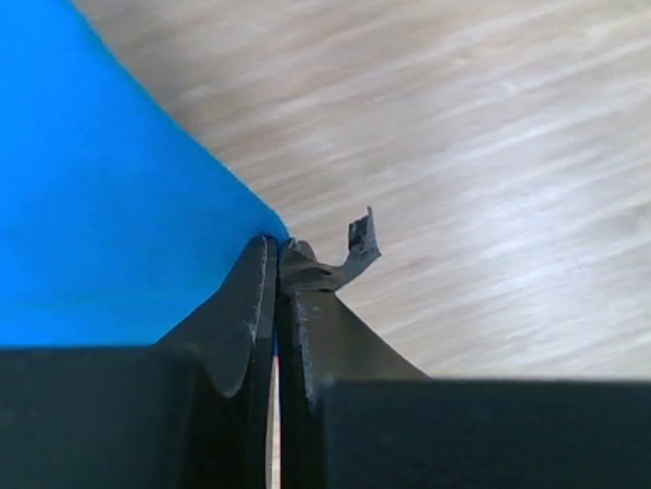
From the camera's point of view, which is nearer: the spot at pixel (483, 291) or the spot at pixel (580, 473)?
(A) the spot at pixel (580, 473)
(B) the spot at pixel (483, 291)
A
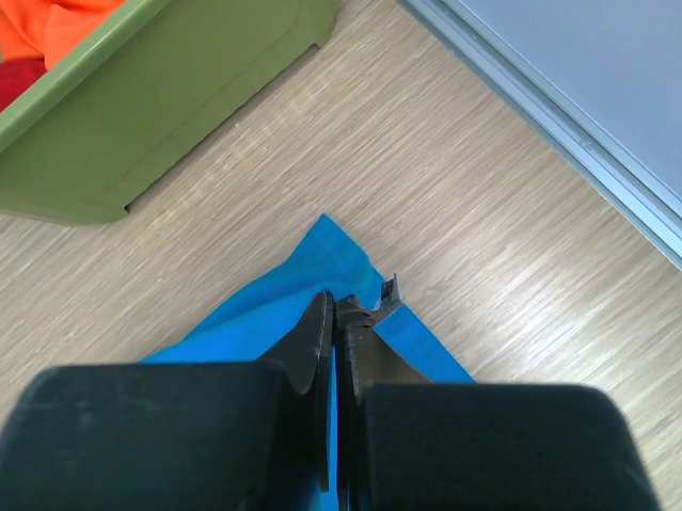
From the camera's point of view, which is nearer: the spot at pixel (123, 224) or the spot at pixel (607, 80)?
(A) the spot at pixel (123, 224)
(B) the spot at pixel (607, 80)
B
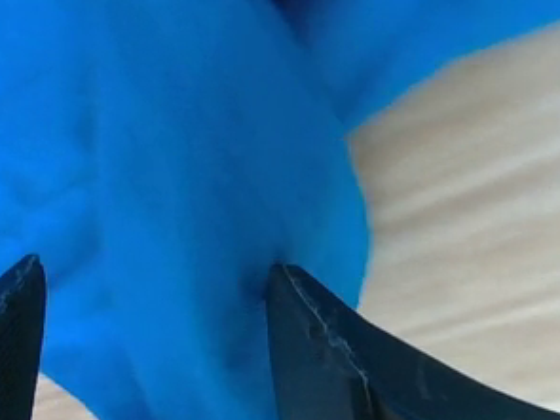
From the camera's point of view, which is nearer: the spot at pixel (509, 322) or the spot at pixel (405, 35)?
(A) the spot at pixel (405, 35)
(B) the spot at pixel (509, 322)
A
